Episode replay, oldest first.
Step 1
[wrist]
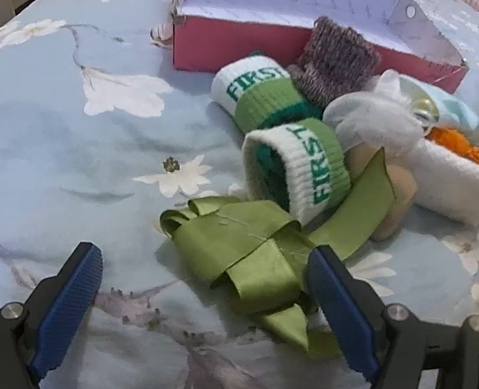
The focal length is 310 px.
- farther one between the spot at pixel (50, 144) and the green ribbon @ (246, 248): The spot at pixel (50, 144)
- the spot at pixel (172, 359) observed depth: 4.1 inches
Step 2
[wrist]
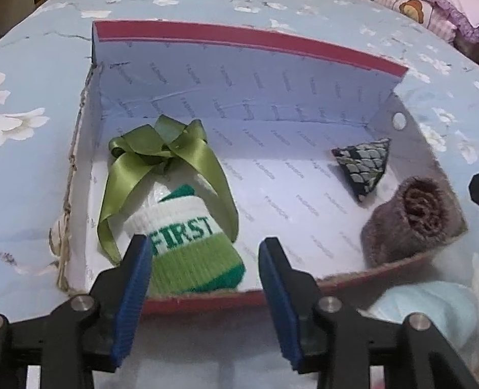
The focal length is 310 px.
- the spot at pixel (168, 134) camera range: 8.8 inches
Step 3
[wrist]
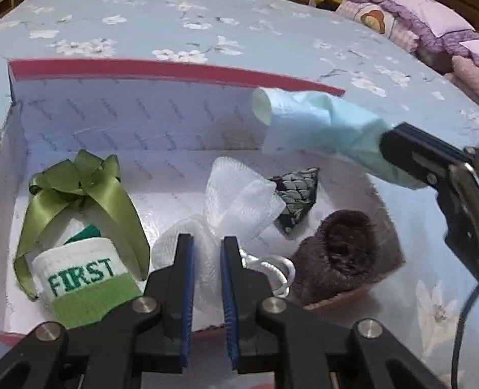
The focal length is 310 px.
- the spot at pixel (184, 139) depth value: 10.5 inches
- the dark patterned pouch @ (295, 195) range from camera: 9.6 inches
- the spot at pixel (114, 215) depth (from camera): 7.3 inches
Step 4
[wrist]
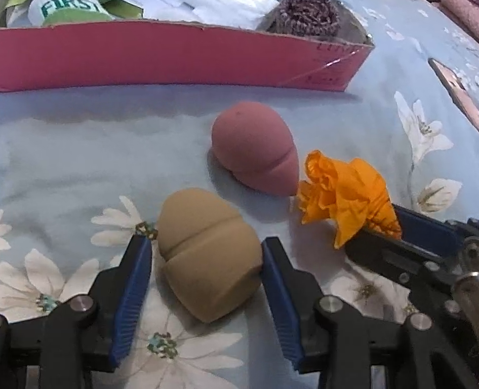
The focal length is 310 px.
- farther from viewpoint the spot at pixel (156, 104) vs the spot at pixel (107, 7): The spot at pixel (107, 7)
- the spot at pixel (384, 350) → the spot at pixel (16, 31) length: 7.7 inches
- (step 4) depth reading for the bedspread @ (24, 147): 5.0 inches
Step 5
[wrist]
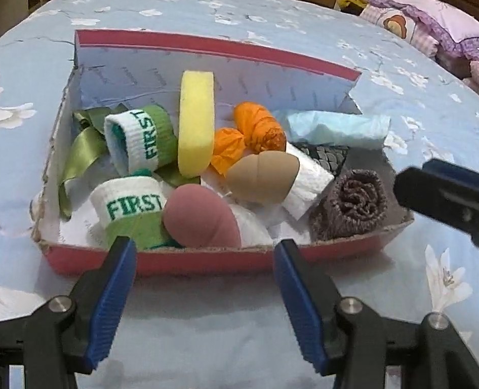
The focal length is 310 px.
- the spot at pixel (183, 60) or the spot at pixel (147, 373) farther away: The spot at pixel (183, 60)
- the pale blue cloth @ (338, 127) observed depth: 10.4 inches
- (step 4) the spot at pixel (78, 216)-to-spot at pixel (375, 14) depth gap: 13.0 inches
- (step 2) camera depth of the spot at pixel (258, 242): 8.1 inches
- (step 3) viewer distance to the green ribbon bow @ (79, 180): 8.1 inches
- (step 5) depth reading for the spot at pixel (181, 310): 7.4 inches
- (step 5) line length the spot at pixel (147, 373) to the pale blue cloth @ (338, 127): 9.5 inches
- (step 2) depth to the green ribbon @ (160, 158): 8.3 inches
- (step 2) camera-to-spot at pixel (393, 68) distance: 9.7 inches
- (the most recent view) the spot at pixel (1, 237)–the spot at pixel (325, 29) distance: 40.3 inches
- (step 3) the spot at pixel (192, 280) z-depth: 3.6 inches
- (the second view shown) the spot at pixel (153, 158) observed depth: 8.2 inches
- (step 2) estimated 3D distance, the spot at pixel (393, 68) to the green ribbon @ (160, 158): 8.8 inches
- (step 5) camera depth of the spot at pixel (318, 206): 10.4 inches
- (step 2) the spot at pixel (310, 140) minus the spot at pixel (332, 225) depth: 2.1 inches
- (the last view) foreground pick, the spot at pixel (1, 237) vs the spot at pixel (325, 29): The spot at pixel (1, 237)
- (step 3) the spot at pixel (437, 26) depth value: 38.9 inches
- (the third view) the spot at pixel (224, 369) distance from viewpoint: 6.8 inches
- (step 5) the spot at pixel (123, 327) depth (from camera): 6.7 inches
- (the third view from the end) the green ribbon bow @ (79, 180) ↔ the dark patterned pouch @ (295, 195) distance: 6.5 inches
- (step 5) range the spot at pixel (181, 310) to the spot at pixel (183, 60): 7.9 inches
